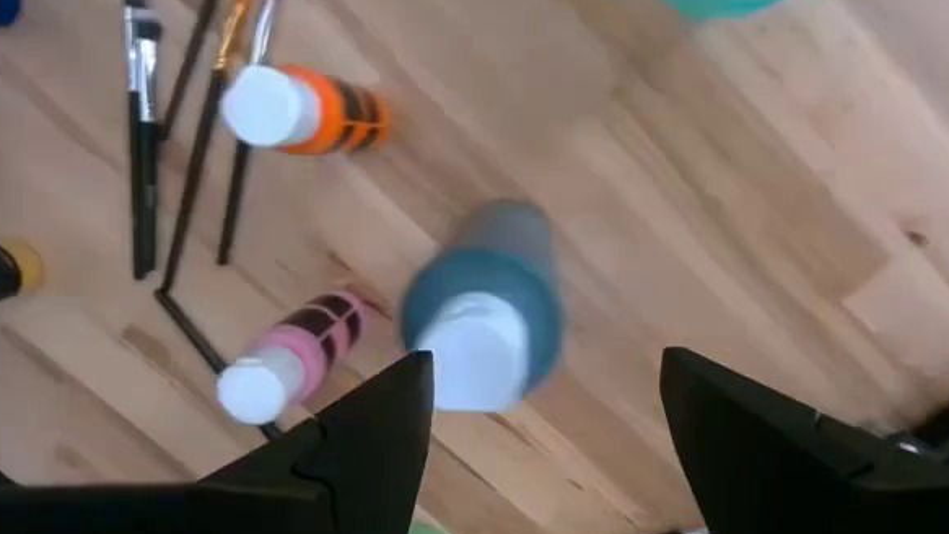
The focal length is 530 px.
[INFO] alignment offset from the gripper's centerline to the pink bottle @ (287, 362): left 3.9 inches; down 2.1 inches
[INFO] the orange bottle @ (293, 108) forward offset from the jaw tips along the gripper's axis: 3.6 inches
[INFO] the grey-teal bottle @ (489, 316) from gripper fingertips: 1.0 inches
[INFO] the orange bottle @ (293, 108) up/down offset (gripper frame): up 1.8 inches
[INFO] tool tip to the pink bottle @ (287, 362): 5.7 inches
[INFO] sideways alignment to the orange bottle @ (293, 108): left 3.3 inches
